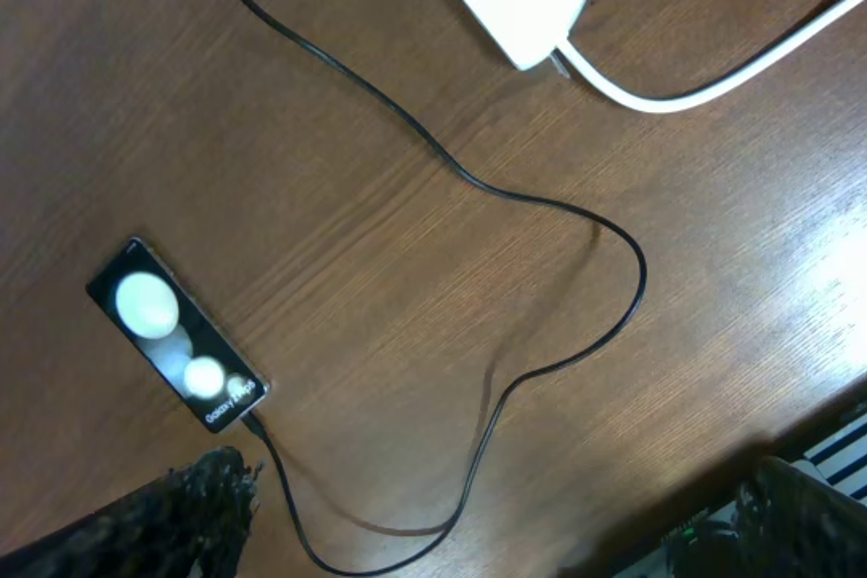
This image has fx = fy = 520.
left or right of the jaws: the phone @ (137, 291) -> left
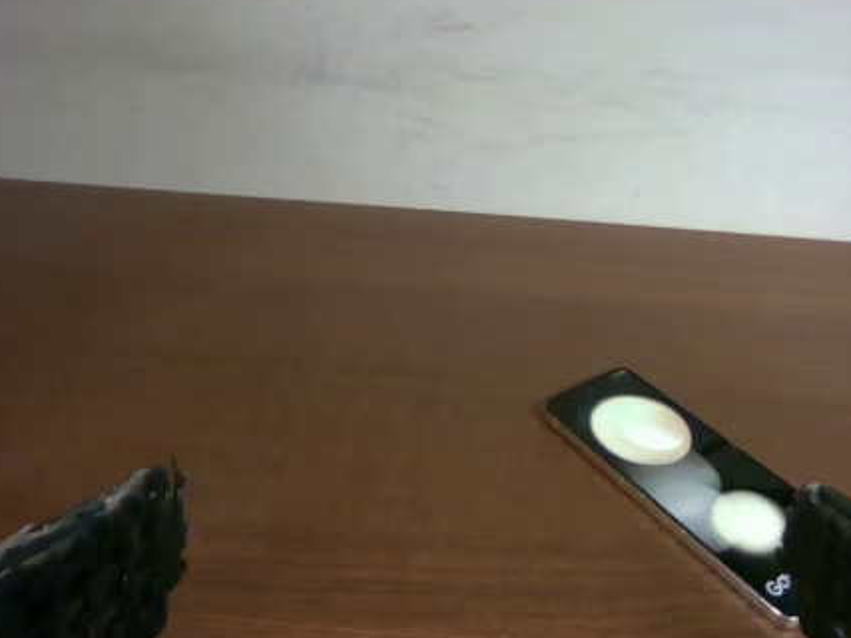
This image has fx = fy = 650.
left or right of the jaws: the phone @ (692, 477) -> right
